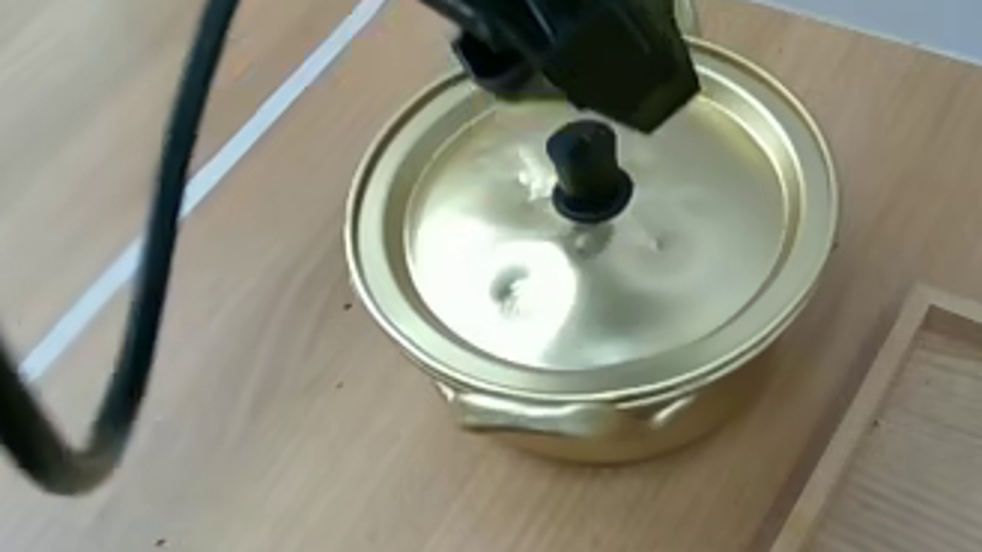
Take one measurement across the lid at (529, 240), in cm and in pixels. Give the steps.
Actual size ≈ 16.5 cm
Edges: (353, 269), (833, 192)
Size in pixels = √((833 - 353)² + (269 - 192)²) = 486 px
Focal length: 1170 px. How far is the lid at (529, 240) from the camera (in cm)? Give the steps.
Depth = focal length · actual size / size in pixels = 1170 · 16.5 / 486 = 39.7 cm
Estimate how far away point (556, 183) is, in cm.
39.9
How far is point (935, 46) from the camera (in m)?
0.530
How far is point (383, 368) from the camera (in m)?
0.462
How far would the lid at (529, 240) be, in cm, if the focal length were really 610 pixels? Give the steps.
Depth = focal length · actual size / size in pixels = 610 · 16.5 / 486 = 20.7 cm
